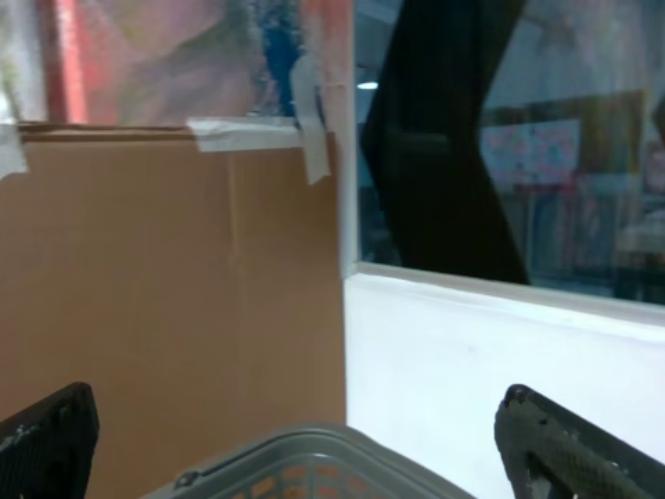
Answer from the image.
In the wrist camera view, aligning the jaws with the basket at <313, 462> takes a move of two centimetres to the right and thirty-four centimetres down.
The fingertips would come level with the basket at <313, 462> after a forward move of twenty-six centimetres.
